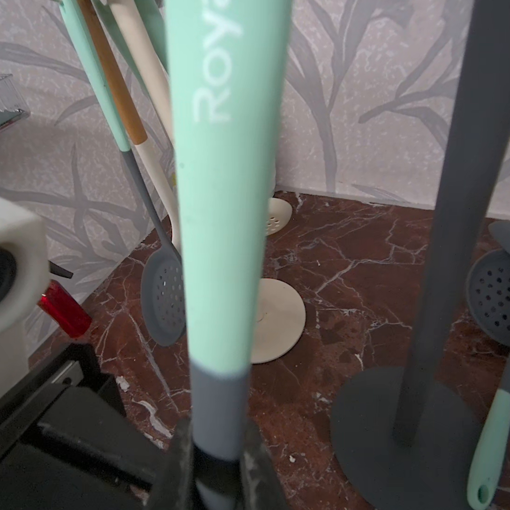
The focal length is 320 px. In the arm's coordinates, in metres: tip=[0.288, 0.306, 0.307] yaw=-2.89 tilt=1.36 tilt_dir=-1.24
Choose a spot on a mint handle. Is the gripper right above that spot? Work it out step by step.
Mint handle: pixel (222, 211)
Going straight down, the gripper lands: below the picture
Gap right in the picture ≈ 0.026 m
Gap up in the picture ≈ 0.001 m
Picture right, in the arm's axes = (cos(yaw), sin(yaw)) = (cos(-2.89), sin(-2.89)) = (-0.969, -0.249)
Picture up, in the arm's axes = (-sin(yaw), cos(yaw)) = (0.249, -0.969)
Move = gap right * picture right + gap up * picture up = 0.026 * (-0.969, -0.249) + 0.001 * (0.249, -0.969) = (-0.025, -0.007) m
Target = tip + move = (0.288, 0.306) + (-0.025, -0.007) = (0.263, 0.299) m
Distance to move = sqrt((-0.025)^2 + (-0.007)^2) = 0.026 m
Lined up (within 0.02 m)? 0.026 >= 0.02, so no
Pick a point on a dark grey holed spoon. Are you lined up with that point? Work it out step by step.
Dark grey holed spoon: pixel (499, 304)
Going straight down, the gripper lands: below the picture
Gap right in the picture ≈ 0.237 m
Gap up in the picture ≈ 0.193 m
Picture right, in the arm's axes = (cos(yaw), sin(yaw)) = (cos(-2.89), sin(-2.89)) = (-0.969, -0.249)
Picture up, in the arm's axes = (-sin(yaw), cos(yaw)) = (0.249, -0.969)
Move = gap right * picture right + gap up * picture up = 0.237 * (-0.969, -0.249) + 0.193 * (0.249, -0.969) = (-0.182, -0.246) m
Target = tip + move = (0.288, 0.306) + (-0.182, -0.246) = (0.106, 0.060) m
Distance to move = sqrt((-0.182)^2 + (-0.246)^2) = 0.306 m
Lined up (within 0.02 m)? 0.306 >= 0.02, so no
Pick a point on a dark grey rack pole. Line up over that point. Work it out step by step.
Dark grey rack pole: pixel (465, 187)
Going straight down, the gripper lands: below the picture
Gap right in the picture ≈ 0.109 m
Gap up in the picture ≈ 0.076 m
Picture right, in the arm's axes = (cos(yaw), sin(yaw)) = (cos(-2.89), sin(-2.89)) = (-0.969, -0.249)
Picture up, in the arm's axes = (-sin(yaw), cos(yaw)) = (0.249, -0.969)
Move = gap right * picture right + gap up * picture up = 0.109 * (-0.969, -0.249) + 0.076 * (0.249, -0.969) = (-0.087, -0.101) m
Target = tip + move = (0.288, 0.306) + (-0.087, -0.101) = (0.201, 0.205) m
Distance to move = sqrt((-0.087)^2 + (-0.101)^2) = 0.133 m
Lined up before the move (within 0.02 m)? 0.133 >= 0.02, so no
